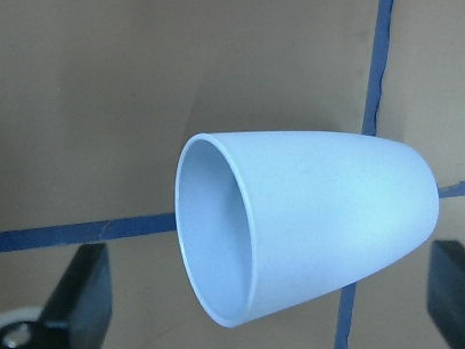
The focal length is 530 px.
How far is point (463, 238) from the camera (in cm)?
33.7
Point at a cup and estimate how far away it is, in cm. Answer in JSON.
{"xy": [290, 216], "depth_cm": 19.5}
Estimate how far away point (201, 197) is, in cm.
23.9
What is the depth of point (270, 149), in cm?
20.8
